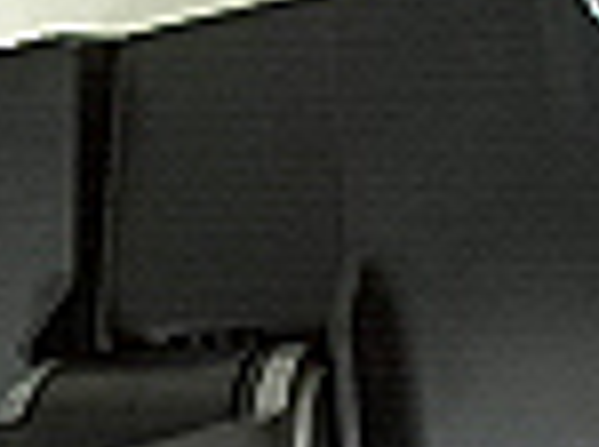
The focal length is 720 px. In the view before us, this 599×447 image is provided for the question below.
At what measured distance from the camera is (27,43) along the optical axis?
536 mm

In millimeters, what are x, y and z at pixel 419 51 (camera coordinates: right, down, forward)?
(71, -101, 428)

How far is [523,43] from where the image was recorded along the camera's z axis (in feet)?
1.35

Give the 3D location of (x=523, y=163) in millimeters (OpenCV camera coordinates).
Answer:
(125, -33, 402)

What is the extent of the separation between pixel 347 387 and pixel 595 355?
13.4 centimetres

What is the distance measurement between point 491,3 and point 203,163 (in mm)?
215

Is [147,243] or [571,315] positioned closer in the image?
[571,315]

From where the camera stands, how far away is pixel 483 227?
401mm

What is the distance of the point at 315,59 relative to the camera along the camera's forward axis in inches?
19.48

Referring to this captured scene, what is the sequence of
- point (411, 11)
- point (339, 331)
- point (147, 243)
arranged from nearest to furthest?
point (339, 331) < point (411, 11) < point (147, 243)

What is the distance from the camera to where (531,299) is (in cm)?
38.9

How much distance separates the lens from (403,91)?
426 millimetres

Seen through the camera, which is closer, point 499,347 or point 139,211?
point 499,347

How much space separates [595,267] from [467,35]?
0.496 feet

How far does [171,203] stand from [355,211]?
0.496 ft

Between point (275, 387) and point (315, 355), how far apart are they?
0.122 ft

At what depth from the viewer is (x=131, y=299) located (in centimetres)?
49.8

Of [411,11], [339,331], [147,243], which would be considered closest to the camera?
[339,331]

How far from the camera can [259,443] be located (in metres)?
0.32

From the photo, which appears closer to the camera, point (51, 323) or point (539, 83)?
point (539, 83)

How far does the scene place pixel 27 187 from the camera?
51.2 centimetres

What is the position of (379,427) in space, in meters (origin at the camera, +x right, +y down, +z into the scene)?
(0.044, 0.112, 0.389)

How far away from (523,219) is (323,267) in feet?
0.41
